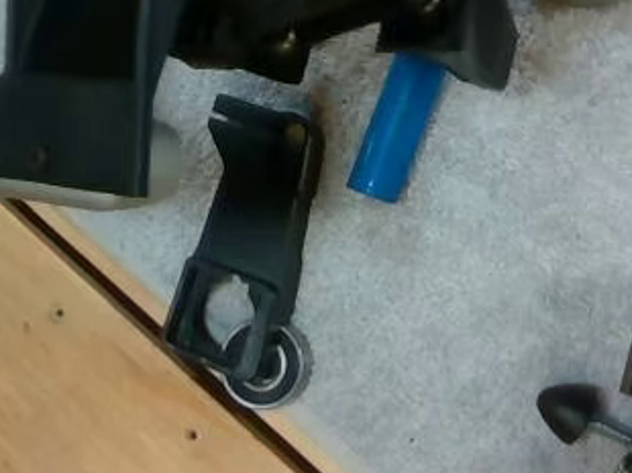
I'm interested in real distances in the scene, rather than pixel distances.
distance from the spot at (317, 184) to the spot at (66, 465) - 140 mm.
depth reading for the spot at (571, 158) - 404 mm.
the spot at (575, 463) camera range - 395 mm.
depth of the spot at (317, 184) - 430 mm.
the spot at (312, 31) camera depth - 328 mm.
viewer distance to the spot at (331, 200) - 429 mm.
